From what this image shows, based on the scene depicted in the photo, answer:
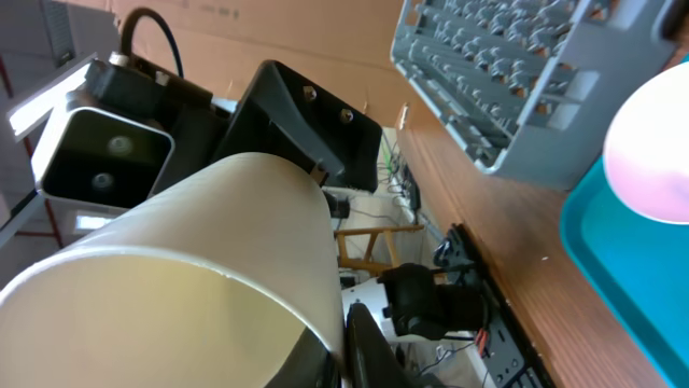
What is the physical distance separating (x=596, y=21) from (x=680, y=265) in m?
0.213

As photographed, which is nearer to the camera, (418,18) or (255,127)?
(255,127)

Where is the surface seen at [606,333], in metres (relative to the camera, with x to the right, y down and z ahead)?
(0.259, 0.138, 0.338)

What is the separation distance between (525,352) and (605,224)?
17.9 cm

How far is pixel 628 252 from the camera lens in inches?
12.78

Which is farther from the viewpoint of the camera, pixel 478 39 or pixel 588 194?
pixel 478 39

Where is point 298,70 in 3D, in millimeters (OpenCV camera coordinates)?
(-113, -322, 923)

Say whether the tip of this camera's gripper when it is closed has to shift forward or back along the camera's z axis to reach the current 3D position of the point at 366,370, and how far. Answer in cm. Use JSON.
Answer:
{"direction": "back", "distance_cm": 3.5}

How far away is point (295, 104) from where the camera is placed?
0.137 m

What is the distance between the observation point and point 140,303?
3.60 inches

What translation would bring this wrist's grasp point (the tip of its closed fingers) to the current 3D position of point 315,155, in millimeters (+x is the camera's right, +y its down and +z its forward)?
(-9, -48, 31)

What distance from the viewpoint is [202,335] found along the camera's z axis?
0.105m

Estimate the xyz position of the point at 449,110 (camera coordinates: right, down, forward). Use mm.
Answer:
(162, -123, 523)

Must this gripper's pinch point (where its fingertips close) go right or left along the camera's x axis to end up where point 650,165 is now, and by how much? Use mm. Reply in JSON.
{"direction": "right", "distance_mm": 257}

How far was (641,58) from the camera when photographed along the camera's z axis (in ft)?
1.020

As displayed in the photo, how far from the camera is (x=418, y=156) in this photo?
2.601ft

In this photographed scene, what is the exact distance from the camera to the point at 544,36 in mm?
422

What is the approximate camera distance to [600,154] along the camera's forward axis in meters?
0.367

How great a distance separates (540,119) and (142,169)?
0.348m

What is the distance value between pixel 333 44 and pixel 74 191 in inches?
33.82

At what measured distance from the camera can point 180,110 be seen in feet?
0.548

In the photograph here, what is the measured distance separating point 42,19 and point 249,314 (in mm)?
3599

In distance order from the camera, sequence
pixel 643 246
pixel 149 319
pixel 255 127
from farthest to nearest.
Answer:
pixel 643 246 > pixel 255 127 > pixel 149 319

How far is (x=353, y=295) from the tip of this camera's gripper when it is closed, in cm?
37.2

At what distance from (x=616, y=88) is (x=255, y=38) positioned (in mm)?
784

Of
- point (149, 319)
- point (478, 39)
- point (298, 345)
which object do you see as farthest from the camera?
point (478, 39)

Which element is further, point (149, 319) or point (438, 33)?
point (438, 33)
